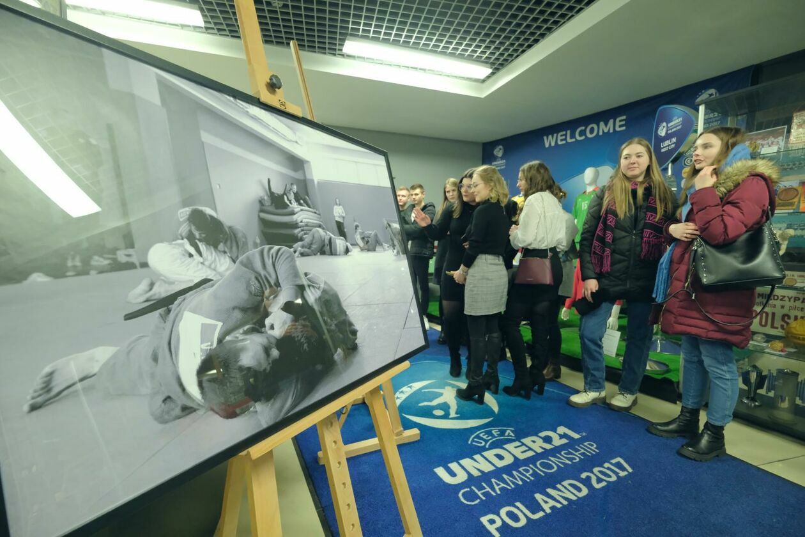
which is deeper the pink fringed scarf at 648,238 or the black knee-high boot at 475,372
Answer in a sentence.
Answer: Ranking the pink fringed scarf at 648,238 and the black knee-high boot at 475,372 by depth, the farther comes out as the black knee-high boot.
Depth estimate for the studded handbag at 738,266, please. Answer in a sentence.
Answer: The studded handbag at 738,266 lies at roughly 205 centimeters from the camera.
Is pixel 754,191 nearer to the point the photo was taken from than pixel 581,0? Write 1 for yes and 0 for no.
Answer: 1
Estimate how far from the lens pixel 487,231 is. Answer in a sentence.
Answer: In camera coordinates, pixel 487,231 has a depth of 267 centimeters.
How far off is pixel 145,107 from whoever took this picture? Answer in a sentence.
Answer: Looking through the camera, pixel 145,107 is about 108 centimeters away.
